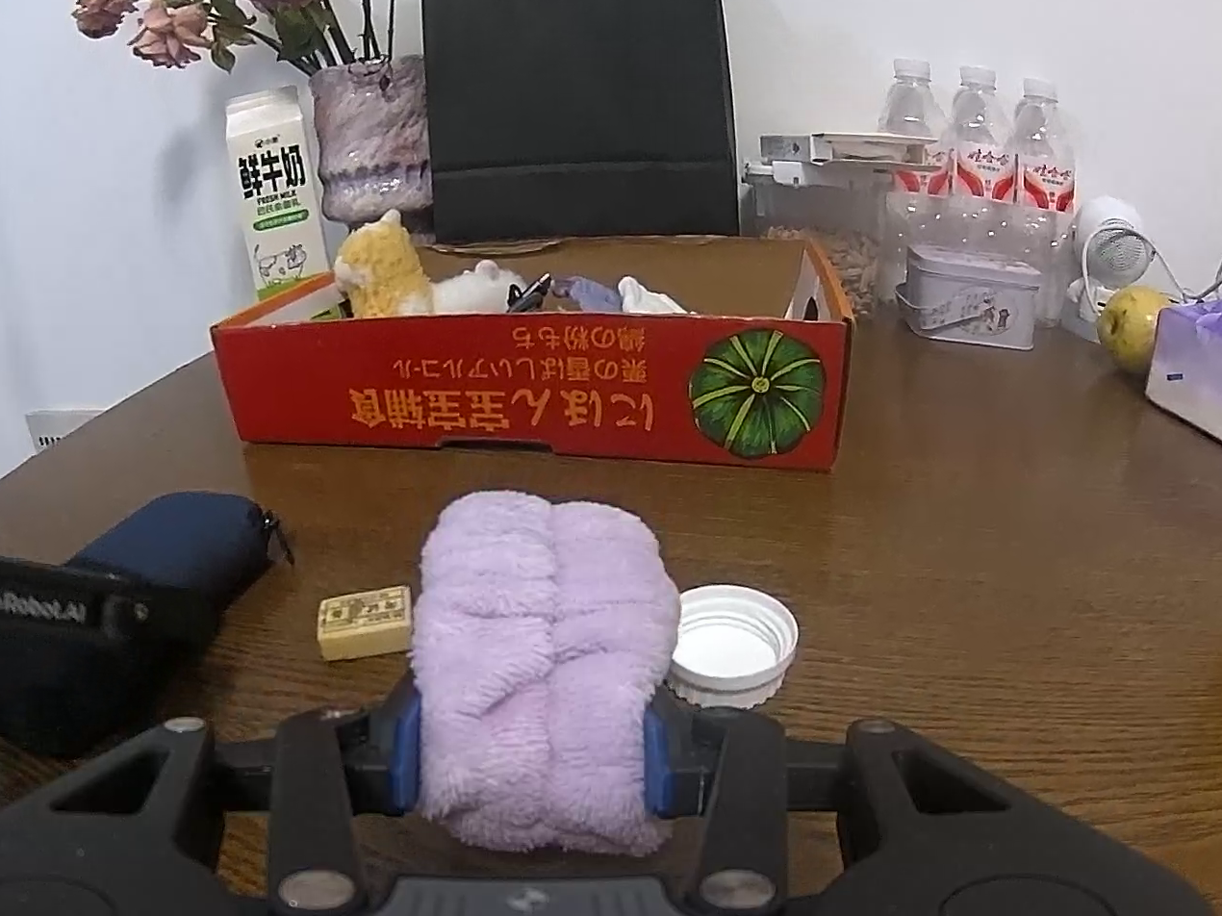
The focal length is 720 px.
A grasp on the purple towel requires a jaw opening of about 4cm.
Between the purple towel and the red box, the one that comes first in depth is the purple towel.
